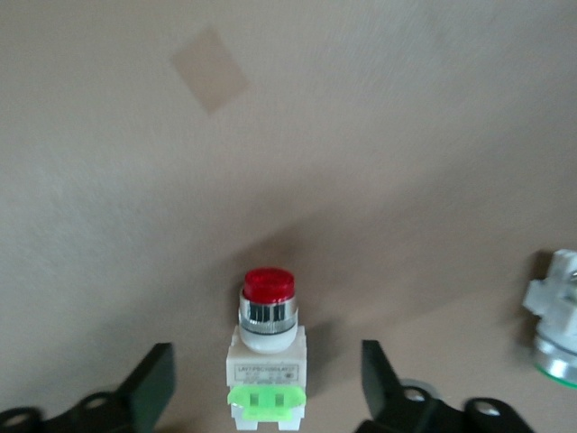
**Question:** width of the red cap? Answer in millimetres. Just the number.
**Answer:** 22

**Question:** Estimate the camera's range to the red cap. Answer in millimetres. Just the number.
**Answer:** 155

